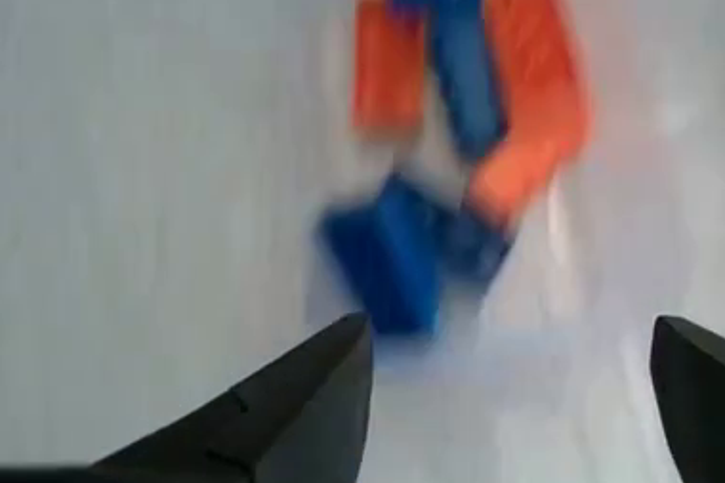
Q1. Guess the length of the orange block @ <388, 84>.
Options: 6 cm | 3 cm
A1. 6 cm

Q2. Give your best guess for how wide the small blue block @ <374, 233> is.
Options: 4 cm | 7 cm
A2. 4 cm

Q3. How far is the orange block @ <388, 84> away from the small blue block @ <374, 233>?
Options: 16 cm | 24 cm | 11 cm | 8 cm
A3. 8 cm

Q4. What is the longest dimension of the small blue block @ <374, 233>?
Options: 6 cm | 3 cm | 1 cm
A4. 6 cm

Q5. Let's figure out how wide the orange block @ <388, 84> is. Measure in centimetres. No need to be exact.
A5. 3 cm.

